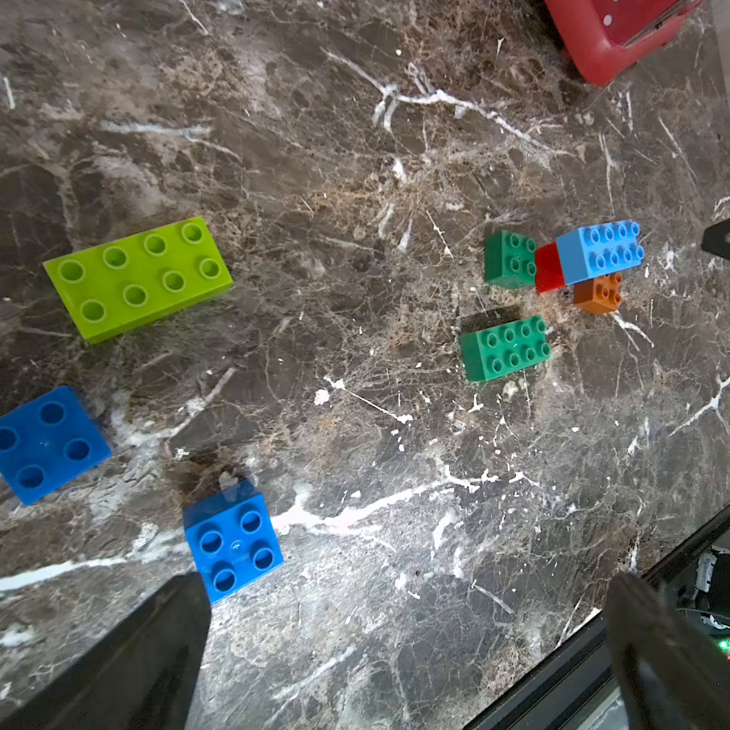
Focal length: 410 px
**Question:** Would lining up on the flat lime green brick at column 136, row 277 mean heading right? (Y/N)
**Answer:** N.

**Question:** How far does the flat lime green brick at column 136, row 277 lie from the point of view of this shot?
**Answer:** 0.175 m.

